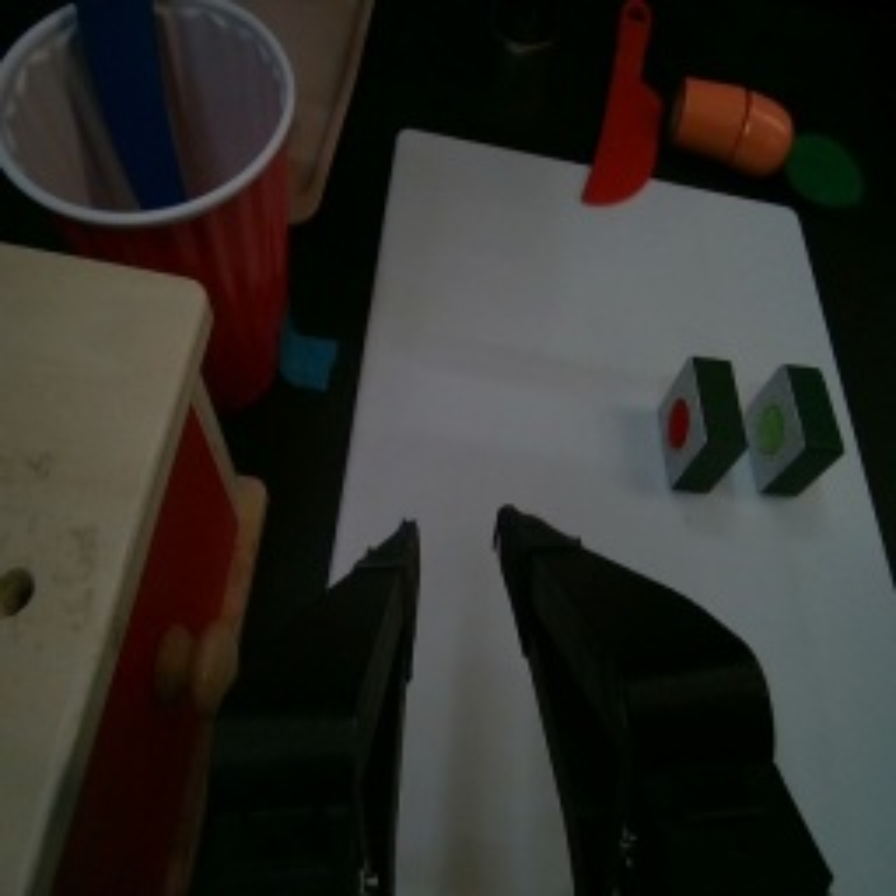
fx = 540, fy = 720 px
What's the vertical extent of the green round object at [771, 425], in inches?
Its top is 1.0 in up.
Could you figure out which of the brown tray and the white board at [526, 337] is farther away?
Farther: the brown tray
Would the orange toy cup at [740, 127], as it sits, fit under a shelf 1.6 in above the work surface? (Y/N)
Y
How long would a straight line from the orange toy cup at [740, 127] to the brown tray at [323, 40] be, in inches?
Estimated: 10.6 in.
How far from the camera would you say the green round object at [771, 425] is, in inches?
Roughly 9.9 in from the viewpoint.
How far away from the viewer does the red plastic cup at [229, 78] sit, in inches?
Roughly 8.4 in from the viewpoint.
